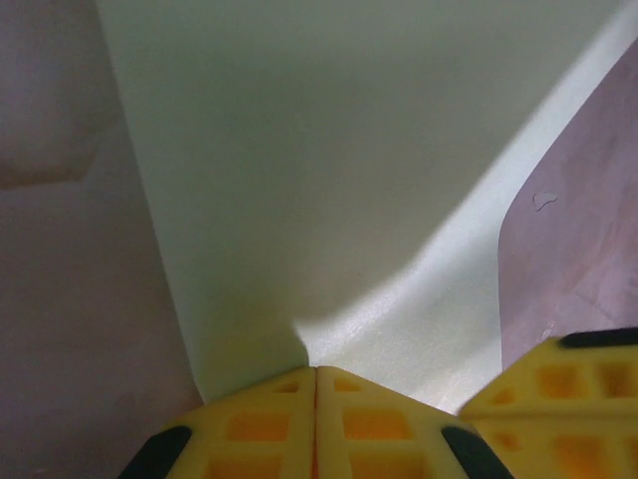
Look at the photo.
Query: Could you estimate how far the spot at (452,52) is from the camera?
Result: around 8.8cm
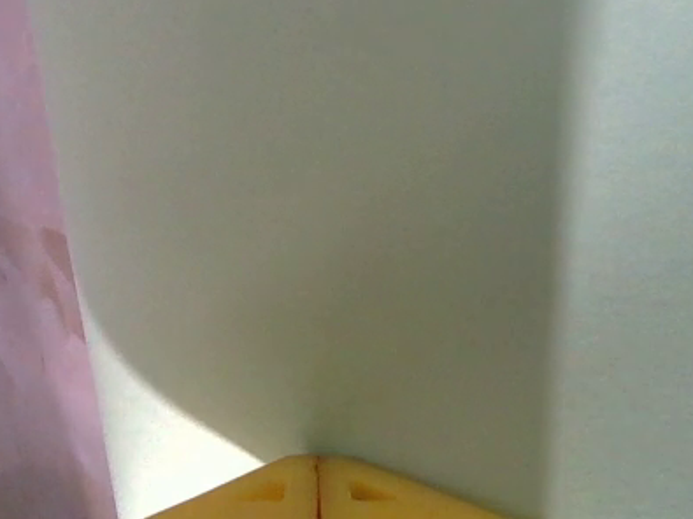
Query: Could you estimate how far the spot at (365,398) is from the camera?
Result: around 8.3cm
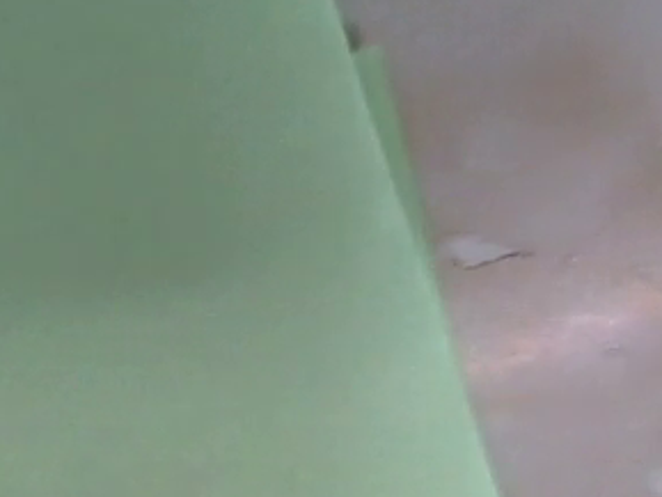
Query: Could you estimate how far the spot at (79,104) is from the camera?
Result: around 12.8cm
